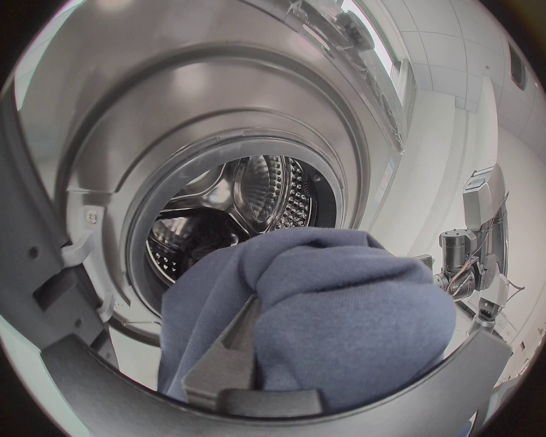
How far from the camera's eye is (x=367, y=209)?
10.99 inches

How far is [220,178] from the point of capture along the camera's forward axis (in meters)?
0.381

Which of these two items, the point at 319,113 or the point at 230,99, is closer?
the point at 230,99

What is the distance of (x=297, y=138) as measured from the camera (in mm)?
129

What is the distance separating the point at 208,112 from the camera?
86 millimetres

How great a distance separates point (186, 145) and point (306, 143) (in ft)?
0.355

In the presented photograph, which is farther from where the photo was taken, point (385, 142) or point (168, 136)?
point (385, 142)

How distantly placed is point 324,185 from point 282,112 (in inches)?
4.70

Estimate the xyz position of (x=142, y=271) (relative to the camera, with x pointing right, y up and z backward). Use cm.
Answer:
(-12.6, -5.2, -11.0)

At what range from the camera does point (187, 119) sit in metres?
0.081

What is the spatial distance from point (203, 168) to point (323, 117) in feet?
0.422

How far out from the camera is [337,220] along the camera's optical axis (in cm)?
23.5

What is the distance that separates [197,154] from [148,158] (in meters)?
0.035

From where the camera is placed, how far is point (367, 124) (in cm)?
16.2

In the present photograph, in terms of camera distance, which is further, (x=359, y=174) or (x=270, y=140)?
(x=359, y=174)

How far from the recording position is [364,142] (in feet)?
0.583

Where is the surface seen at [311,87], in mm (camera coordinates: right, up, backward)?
(36, 122, -108)

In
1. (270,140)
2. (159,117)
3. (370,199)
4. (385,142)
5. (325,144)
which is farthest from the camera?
(370,199)

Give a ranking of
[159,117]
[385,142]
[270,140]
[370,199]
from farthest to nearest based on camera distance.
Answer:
[370,199] → [385,142] → [270,140] → [159,117]

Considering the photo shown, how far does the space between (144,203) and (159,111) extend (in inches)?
2.57

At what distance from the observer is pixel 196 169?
98mm

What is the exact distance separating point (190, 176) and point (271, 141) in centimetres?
7.1

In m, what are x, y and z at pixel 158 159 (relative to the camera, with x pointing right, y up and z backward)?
(-0.079, 0.041, -0.083)
